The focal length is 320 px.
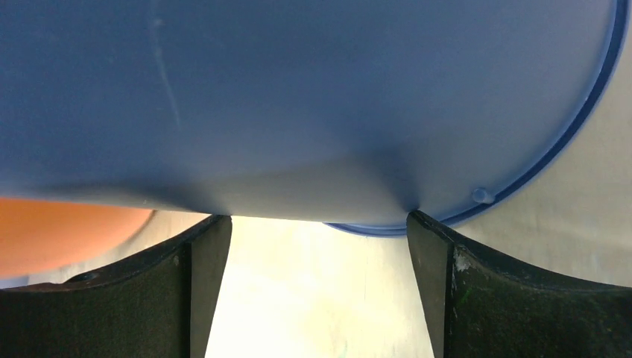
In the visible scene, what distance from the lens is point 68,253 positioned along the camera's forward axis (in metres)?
0.353

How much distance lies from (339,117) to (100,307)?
0.066 m

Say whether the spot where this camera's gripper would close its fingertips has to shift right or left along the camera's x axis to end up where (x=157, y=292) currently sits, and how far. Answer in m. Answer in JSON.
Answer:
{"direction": "left", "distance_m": 0.041}

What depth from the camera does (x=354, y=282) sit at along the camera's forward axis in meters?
0.217

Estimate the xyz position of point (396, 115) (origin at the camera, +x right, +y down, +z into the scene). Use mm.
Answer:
(21, -19, 89)

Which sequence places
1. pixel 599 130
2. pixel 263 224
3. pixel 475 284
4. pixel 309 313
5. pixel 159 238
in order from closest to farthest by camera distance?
pixel 475 284, pixel 599 130, pixel 309 313, pixel 263 224, pixel 159 238

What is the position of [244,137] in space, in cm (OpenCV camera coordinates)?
(-1.9, -1.1, 8.1)

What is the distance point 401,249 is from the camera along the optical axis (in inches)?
7.90

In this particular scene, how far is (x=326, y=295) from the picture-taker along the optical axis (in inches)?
9.00

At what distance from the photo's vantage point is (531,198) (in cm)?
16.3

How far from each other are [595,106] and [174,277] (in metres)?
0.182

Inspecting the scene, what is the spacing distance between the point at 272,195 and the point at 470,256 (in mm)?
62

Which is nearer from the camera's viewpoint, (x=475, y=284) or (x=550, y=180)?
(x=475, y=284)

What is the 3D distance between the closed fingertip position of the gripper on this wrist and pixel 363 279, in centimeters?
8.5

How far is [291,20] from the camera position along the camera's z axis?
0.063 metres

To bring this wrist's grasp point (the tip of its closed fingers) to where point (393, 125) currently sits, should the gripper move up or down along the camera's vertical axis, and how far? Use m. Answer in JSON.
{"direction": "up", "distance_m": 0.032}

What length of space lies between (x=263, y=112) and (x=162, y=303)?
0.057 metres

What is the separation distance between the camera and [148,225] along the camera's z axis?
37.8cm

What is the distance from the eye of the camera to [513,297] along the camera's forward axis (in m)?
0.067

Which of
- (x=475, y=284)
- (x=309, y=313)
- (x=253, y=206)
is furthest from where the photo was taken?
(x=309, y=313)

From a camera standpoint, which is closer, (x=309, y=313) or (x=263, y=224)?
(x=309, y=313)

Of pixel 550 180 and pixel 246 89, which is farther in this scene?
pixel 550 180

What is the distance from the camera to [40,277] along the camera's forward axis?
50.0cm

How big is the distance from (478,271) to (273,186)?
0.062 meters

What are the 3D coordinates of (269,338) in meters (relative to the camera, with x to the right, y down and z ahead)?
(-0.042, 0.124, 0.257)

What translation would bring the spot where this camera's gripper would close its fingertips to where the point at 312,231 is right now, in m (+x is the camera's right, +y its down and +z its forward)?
(-0.006, 0.020, 0.091)
